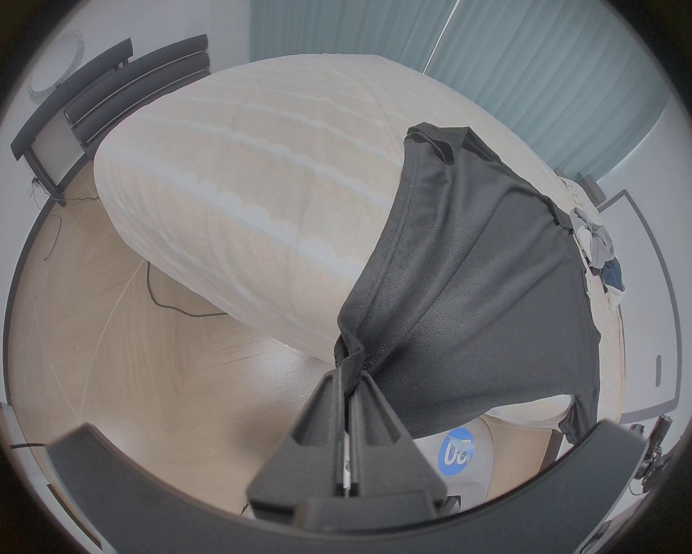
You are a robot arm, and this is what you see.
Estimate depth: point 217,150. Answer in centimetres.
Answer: 14.2 centimetres
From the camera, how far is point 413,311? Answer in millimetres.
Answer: 130 millimetres
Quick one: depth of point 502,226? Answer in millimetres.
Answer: 181 millimetres
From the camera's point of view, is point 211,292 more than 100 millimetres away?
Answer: yep
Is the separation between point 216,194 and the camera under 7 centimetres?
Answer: nope
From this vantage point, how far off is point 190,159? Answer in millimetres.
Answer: 133 millimetres
